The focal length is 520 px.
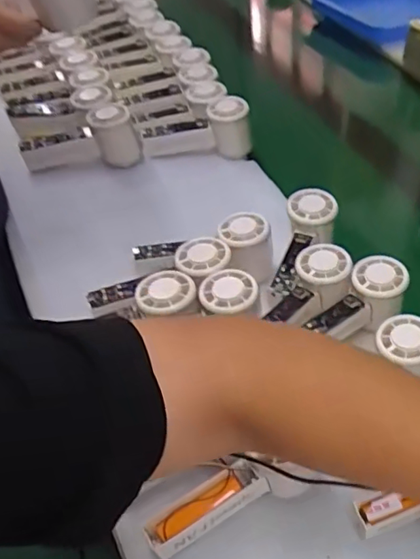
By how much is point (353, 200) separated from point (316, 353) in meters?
1.575

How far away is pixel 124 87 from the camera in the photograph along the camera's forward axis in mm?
941

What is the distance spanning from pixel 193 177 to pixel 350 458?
61.8cm

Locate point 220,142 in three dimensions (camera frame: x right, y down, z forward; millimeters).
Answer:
(26, -175, 827)

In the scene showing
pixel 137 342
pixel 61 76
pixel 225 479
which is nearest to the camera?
pixel 137 342

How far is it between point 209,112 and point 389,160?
0.882 m

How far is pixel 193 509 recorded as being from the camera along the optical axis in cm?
37.2

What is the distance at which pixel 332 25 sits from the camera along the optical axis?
131.7 cm

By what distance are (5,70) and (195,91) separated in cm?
31.9

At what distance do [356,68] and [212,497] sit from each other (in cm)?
114.3

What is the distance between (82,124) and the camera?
833 millimetres

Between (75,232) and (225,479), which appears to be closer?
(225,479)

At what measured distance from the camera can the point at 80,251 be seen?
833 mm

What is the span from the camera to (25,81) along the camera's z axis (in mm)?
965

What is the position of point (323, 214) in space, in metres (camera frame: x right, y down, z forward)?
(0.133, -0.065, 0.614)

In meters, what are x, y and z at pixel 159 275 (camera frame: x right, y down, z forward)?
(-0.044, 0.005, 0.556)

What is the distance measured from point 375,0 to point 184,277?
1.119 m

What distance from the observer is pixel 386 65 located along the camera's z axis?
1190 mm

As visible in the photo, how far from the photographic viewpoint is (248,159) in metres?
0.835

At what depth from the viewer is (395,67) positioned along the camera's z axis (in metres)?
1.153

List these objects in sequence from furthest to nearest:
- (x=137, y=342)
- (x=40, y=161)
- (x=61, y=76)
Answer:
(x=61, y=76), (x=40, y=161), (x=137, y=342)

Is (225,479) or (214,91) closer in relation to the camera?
(225,479)
